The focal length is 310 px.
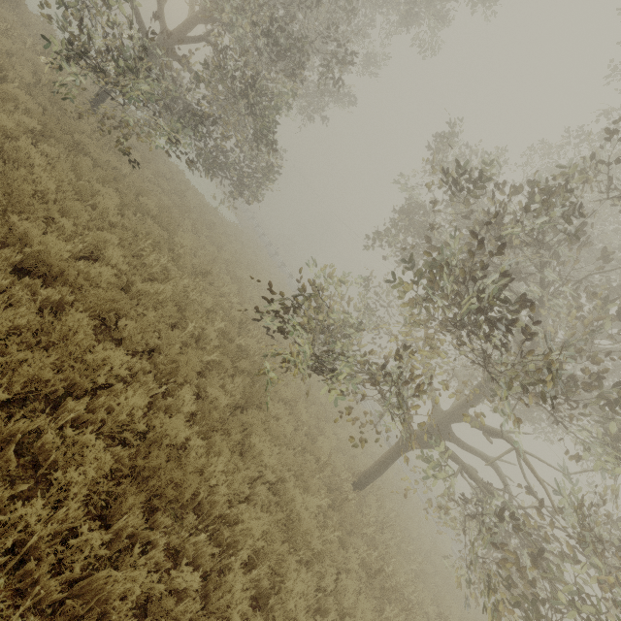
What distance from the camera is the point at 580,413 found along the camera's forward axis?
5242 millimetres

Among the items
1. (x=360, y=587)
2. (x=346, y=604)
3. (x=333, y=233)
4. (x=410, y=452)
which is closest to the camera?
(x=346, y=604)

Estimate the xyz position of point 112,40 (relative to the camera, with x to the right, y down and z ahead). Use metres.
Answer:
(-4.48, -6.10, 7.01)

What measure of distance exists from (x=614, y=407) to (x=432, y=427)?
194 inches

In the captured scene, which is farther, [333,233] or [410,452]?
[333,233]

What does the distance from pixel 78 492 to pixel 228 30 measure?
13.3 metres

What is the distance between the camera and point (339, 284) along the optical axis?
810cm

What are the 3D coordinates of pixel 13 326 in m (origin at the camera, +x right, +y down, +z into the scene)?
(-3.62, 0.19, 3.78)

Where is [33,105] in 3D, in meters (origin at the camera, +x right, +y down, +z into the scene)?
(-6.66, -4.93, 7.46)

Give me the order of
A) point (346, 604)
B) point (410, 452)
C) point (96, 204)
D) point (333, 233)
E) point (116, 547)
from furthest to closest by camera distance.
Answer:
point (333, 233)
point (410, 452)
point (96, 204)
point (346, 604)
point (116, 547)

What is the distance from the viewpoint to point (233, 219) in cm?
3038

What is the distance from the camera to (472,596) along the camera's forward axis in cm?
562

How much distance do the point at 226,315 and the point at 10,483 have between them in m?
7.63

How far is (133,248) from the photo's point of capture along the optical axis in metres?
7.57

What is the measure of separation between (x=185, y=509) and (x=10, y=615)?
2.12m

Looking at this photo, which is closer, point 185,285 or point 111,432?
point 111,432

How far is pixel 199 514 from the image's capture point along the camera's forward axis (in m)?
4.56

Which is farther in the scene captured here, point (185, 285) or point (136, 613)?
point (185, 285)

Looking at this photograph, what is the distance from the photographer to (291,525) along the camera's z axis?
18.4ft

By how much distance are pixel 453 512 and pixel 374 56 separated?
3124 centimetres

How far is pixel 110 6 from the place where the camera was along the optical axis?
7.52 m

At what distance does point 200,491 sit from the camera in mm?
4441
